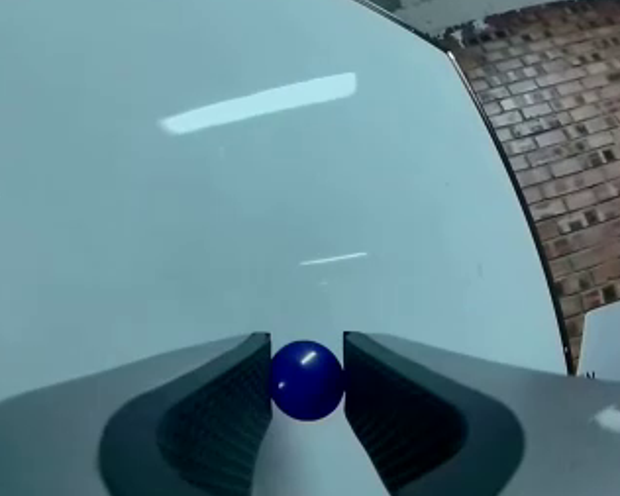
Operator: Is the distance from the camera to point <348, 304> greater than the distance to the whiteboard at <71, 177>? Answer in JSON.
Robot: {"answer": true}
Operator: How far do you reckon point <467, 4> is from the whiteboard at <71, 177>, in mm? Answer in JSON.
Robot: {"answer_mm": 1655}
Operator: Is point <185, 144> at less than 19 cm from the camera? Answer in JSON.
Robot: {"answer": true}
